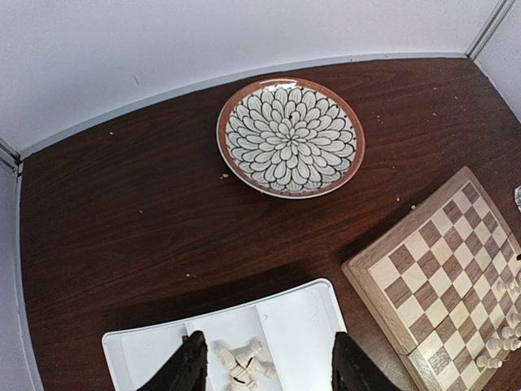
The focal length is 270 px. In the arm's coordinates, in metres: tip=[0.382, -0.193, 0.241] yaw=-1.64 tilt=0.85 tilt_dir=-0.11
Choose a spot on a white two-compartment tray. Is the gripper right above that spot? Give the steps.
White two-compartment tray: at (295, 322)
Where the gripper would land: (261, 327)
Offset right in the picture ≈ 0.041 m
Offset up in the picture ≈ 0.006 m
Picture right, in the arm's axes = (cos(yaw), sin(yaw)) = (cos(-1.64), sin(-1.64)) = (-0.069, -0.998)
Picture up, in the arm's axes = (-sin(yaw), cos(yaw)) = (0.998, -0.069)
Move = offset right × picture right + offset up × picture up = 0.041 × (-0.069, -0.998) + 0.006 × (0.998, -0.069) = (0.003, -0.041) m
New position = tip + move = (0.382, -0.193) + (0.003, -0.041) = (0.385, -0.234) m
Length of the move = √(0.003² + (-0.041)²) = 0.041 m
Lined up (within 0.02 m)? 0.041 ≥ 0.02, so no
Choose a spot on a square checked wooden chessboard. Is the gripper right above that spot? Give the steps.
Square checked wooden chessboard: at (426, 280)
Where the gripper would land: (261, 327)
Offset right in the picture ≈ 0.210 m
Offset up in the picture ≈ 0.046 m
Picture right, in the arm's axes = (cos(yaw), sin(yaw)) = (cos(-1.64), sin(-1.64)) = (-0.069, -0.998)
Picture up, in the arm's axes = (-sin(yaw), cos(yaw)) = (0.998, -0.069)
Move = offset right × picture right + offset up × picture up = 0.210 × (-0.069, -0.998) + 0.046 × (0.998, -0.069) = (0.031, -0.213) m
New position = tip + move = (0.382, -0.193) + (0.031, -0.213) = (0.413, -0.406) m
Length of the move = √(0.031² + (-0.213)²) = 0.215 m
Lined up (within 0.02 m)? 0.215 ≥ 0.02, so no
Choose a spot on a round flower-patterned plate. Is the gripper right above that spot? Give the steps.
Round flower-patterned plate: at (290, 136)
Where the gripper would land: (261, 327)
Offset right in the picture ≈ 0.037 m
Offset up in the picture ≈ 0.258 m
Picture right, in the arm's axes = (cos(yaw), sin(yaw)) = (cos(-1.64), sin(-1.64)) = (-0.069, -0.998)
Picture up, in the arm's axes = (-sin(yaw), cos(yaw)) = (0.998, -0.069)
Move = offset right × picture right + offset up × picture up = 0.037 × (-0.069, -0.998) + 0.258 × (0.998, -0.069) = (0.255, -0.055) m
New position = tip + move = (0.382, -0.193) + (0.255, -0.055) = (0.637, -0.248) m
Length of the move = √(0.255² + (-0.055)²) = 0.261 m
Lined up (within 0.02 m)? 0.261 ≥ 0.02, so no
